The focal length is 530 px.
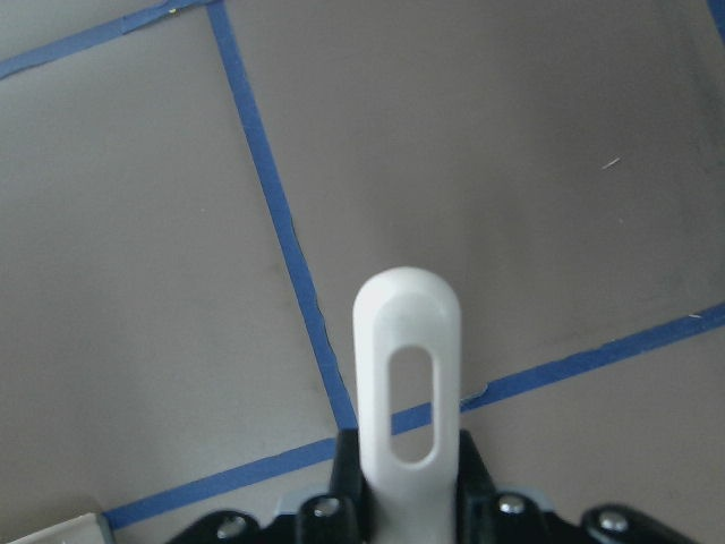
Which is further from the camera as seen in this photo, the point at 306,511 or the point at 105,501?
the point at 105,501

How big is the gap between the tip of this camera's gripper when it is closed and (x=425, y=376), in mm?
98

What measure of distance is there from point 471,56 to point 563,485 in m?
0.217

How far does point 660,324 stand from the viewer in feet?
0.836

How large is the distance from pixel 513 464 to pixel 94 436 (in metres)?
0.208

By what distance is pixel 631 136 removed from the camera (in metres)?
0.261

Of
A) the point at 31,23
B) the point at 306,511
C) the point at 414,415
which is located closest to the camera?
the point at 306,511

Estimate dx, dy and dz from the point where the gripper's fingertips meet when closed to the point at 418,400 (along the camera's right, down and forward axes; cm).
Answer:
(1.4, 0.4, 9.7)

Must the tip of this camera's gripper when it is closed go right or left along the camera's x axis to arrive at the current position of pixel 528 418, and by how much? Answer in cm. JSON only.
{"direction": "right", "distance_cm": 6.7}

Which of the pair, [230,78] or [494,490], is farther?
[230,78]

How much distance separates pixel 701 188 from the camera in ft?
0.846

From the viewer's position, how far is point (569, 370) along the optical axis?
25.5 centimetres

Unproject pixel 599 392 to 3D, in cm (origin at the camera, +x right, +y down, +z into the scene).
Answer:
(11.4, 5.7, 25.4)

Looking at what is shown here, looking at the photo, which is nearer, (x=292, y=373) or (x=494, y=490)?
(x=494, y=490)

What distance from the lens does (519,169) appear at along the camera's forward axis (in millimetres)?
262

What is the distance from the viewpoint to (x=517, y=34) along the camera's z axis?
0.266m

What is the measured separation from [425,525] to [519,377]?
138mm

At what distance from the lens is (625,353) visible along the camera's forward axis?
0.836 feet

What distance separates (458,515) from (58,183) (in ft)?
0.833

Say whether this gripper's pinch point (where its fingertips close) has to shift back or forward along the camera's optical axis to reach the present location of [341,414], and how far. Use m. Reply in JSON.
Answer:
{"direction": "forward", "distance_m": 0.098}

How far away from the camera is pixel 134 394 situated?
0.264 meters

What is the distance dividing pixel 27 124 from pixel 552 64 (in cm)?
27.4

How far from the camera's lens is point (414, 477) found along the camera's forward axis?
0.429 feet

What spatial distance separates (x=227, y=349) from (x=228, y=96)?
0.425 ft

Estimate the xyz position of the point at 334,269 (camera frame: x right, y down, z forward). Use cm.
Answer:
(-1.5, -0.2, 26.3)

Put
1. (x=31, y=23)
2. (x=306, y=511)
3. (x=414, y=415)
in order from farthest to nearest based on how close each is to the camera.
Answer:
(x=31, y=23)
(x=414, y=415)
(x=306, y=511)

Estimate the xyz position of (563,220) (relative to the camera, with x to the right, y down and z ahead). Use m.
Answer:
(0.099, -0.026, 0.260)
